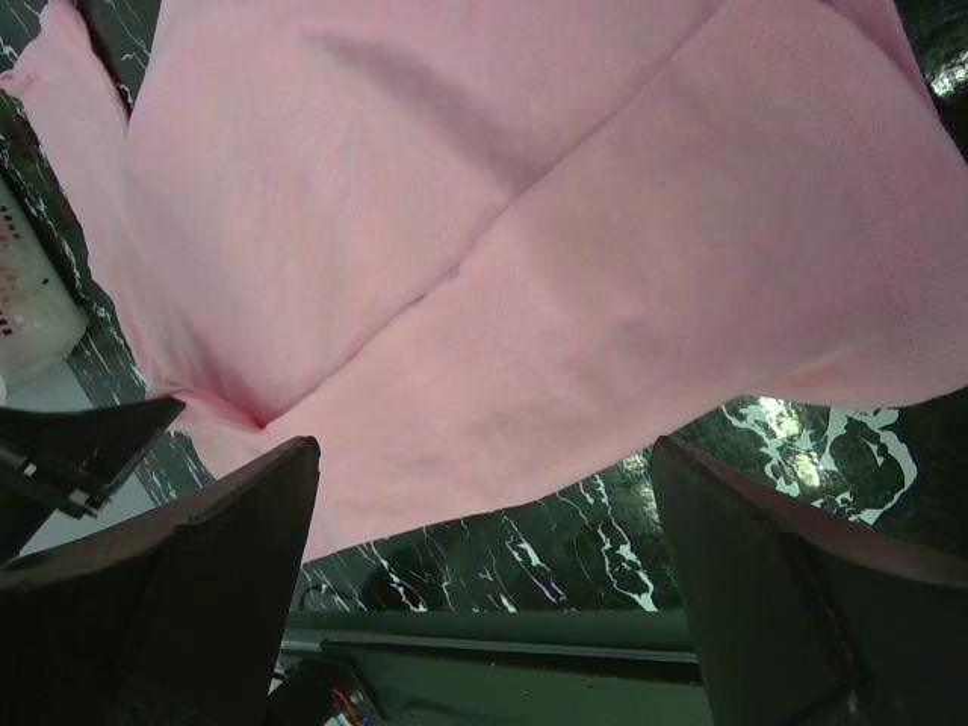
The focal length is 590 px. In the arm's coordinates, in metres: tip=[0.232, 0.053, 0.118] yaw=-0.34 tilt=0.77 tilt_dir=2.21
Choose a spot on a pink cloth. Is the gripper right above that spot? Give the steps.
Pink cloth: at (475, 242)
Spot straight below the gripper: (641, 333)
Error right in the picture ≈ -0.085 m
Error up in the picture ≈ 0.016 m
Picture right, in the arm's axes = (cos(yaw), sin(yaw)) = (cos(-0.34), sin(-0.34)) = (0.943, -0.333)
Picture up, in the arm's axes = (-sin(yaw), cos(yaw)) = (0.333, 0.943)
Move = error right × picture right + error up × picture up = -0.085 × (0.943, -0.333) + 0.016 × (0.333, 0.943) = (-0.075, 0.043) m
New position = tip + move = (0.232, 0.053) + (-0.075, 0.043) = (0.157, 0.096) m
Distance to move = √((-0.075)² + 0.043²) = 0.086 m
Lined up (within 0.02 m)? 0.086 ≥ 0.02, so no
